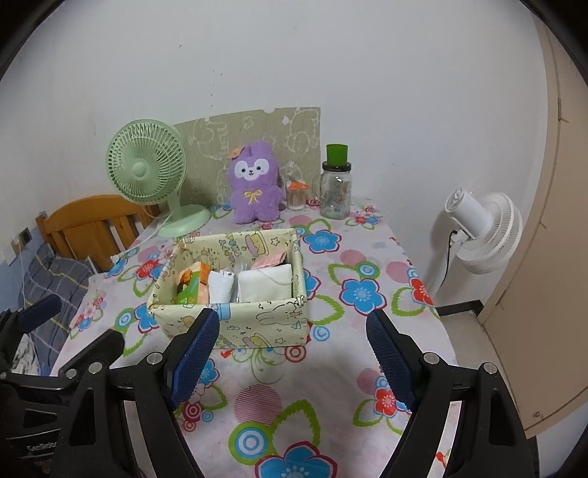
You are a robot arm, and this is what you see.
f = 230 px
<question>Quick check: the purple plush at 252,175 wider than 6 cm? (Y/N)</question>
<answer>Y</answer>
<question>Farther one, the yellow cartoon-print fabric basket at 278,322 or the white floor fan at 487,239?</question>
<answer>white floor fan</answer>
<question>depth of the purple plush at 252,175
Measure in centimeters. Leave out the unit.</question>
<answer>54.2</answer>
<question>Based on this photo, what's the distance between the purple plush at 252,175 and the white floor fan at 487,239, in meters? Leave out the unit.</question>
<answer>0.704</answer>
